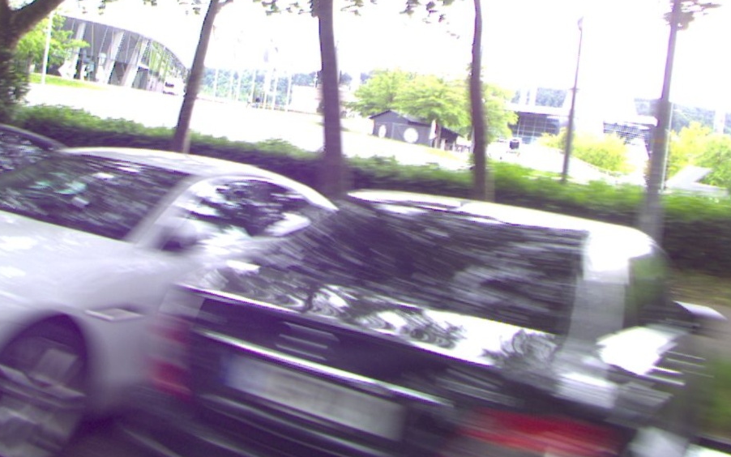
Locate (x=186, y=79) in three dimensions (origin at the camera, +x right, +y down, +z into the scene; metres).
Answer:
(-3.90, -3.12, 16.96)

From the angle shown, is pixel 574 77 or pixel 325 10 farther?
pixel 574 77

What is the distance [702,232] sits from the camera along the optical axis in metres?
14.1

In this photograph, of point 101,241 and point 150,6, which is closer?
point 101,241

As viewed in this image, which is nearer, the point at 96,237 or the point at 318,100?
the point at 96,237

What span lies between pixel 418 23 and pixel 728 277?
30.1 feet

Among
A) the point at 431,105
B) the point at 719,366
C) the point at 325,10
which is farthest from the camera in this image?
the point at 431,105

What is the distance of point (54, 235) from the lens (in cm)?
378

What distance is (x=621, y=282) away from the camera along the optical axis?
326 cm

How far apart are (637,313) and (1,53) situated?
19868 mm

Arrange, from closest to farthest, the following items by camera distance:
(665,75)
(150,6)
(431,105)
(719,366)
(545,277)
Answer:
1. (545,277)
2. (719,366)
3. (665,75)
4. (150,6)
5. (431,105)

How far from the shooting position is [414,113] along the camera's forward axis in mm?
72389

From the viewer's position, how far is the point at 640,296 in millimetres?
3536

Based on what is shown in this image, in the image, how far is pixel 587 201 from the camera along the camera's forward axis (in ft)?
51.5

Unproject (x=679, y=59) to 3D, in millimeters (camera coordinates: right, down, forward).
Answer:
(4683, -2465, 12382)

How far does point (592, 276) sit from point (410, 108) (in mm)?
71298

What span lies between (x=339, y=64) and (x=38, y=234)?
514cm

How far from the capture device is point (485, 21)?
14.0 m

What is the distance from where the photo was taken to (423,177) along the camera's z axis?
16.2m

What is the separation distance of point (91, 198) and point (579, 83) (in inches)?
502

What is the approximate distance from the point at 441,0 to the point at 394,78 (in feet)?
206

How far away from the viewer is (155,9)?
2022 cm

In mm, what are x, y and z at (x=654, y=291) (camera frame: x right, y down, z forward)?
(1280, 261, 3778)
